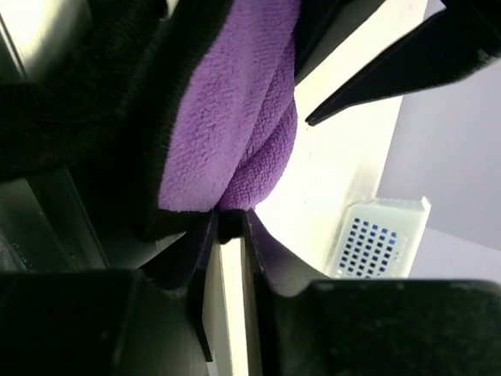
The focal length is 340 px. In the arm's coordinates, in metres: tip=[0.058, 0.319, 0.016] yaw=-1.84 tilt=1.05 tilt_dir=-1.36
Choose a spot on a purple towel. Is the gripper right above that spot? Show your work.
Purple towel: pixel (234, 134)
Where the gripper would land: (206, 207)
Offset right in the picture ≈ -0.010 m (as if seen from straight overhead; perspective puts the point's pixel right of the landing spot)
Offset up in the picture ≈ 0.042 m
Picture right, in the arm's axes = (cos(yaw), sin(yaw)) = (cos(-1.84), sin(-1.84)) = (-0.266, -0.964)
Picture up, in the arm's axes = (-sin(yaw), cos(yaw)) = (0.964, -0.266)
Move = offset right * picture right + offset up * picture up = -0.010 * (-0.266, -0.964) + 0.042 * (0.964, -0.266) = (0.043, -0.002) m
New position = tip + move = (0.058, 0.319) + (0.043, -0.002) = (0.101, 0.317) m
Distance to move = sqrt(0.043^2 + (-0.002)^2) = 0.043 m
Lined up (within 0.02 m)? 0.043 >= 0.02, so no
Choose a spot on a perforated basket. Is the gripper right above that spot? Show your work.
Perforated basket: pixel (381, 233)
Where the gripper would land: (206, 207)
Offset right in the picture ≈ 0.337 m
Offset up in the picture ≈ -0.206 m
Picture right, in the arm's axes = (cos(yaw), sin(yaw)) = (cos(-1.84), sin(-1.84)) = (-0.266, -0.964)
Picture up, in the arm's axes = (-sin(yaw), cos(yaw)) = (0.964, -0.266)
Move = offset right * picture right + offset up * picture up = 0.337 * (-0.266, -0.964) + (-0.206) * (0.964, -0.266) = (-0.288, -0.270) m
New position = tip + move = (0.058, 0.319) + (-0.288, -0.270) = (-0.230, 0.049) m
Distance to move = sqrt((-0.288)^2 + (-0.270)^2) = 0.395 m
Lined up (within 0.02 m)? 0.395 >= 0.02, so no
